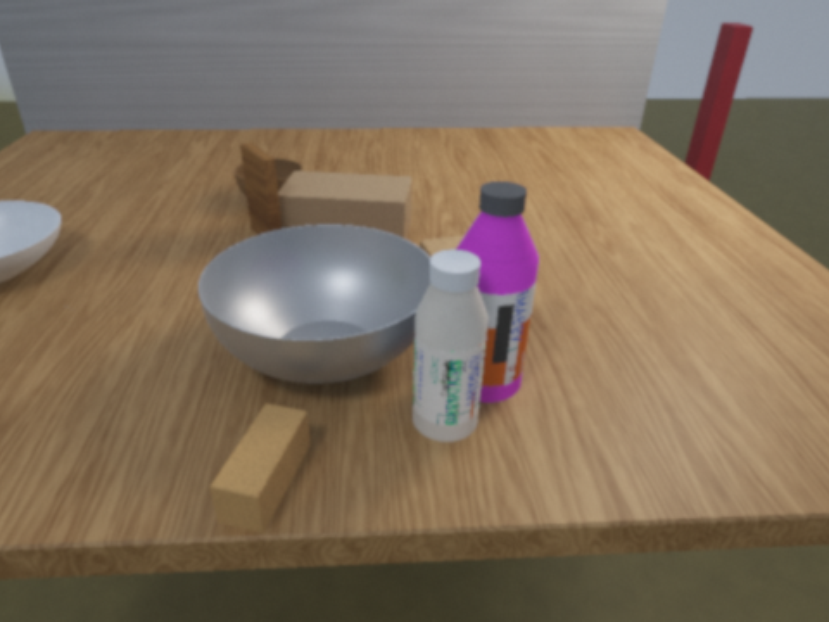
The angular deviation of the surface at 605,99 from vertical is 0°.
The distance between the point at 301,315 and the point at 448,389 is 19.2 cm.
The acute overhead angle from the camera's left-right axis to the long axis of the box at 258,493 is 77°.
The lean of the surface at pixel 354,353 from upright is 9°.
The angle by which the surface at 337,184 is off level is 0°.
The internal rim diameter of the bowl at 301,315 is 17.7 cm.
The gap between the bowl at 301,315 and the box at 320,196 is 10.3 cm.
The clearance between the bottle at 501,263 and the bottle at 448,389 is 0.6 cm.
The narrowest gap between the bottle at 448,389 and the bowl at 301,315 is 1.2 cm.
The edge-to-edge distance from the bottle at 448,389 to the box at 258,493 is 7.4 cm.
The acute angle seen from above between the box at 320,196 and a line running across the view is 5°.
